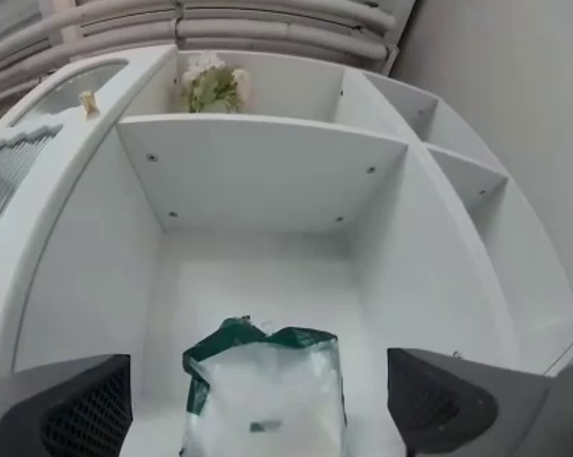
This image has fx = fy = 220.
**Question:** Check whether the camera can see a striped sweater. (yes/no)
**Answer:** No.

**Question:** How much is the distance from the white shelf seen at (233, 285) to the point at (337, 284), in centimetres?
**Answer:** 20.5

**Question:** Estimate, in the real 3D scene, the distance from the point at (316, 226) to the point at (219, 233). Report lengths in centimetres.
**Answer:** 21.0

